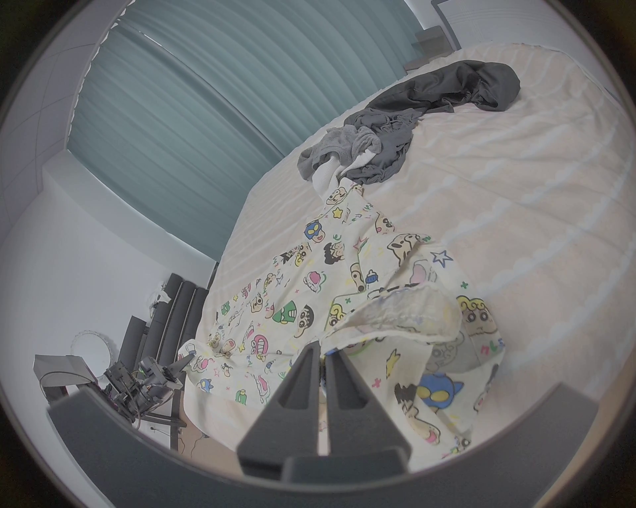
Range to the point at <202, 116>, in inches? 38.8 inches
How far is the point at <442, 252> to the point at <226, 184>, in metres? 1.844 metres
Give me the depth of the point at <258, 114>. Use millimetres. 1070 millimetres
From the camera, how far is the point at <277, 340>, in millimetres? 264 millimetres
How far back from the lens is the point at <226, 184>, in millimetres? 1519 millimetres
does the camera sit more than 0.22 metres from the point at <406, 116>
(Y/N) Y
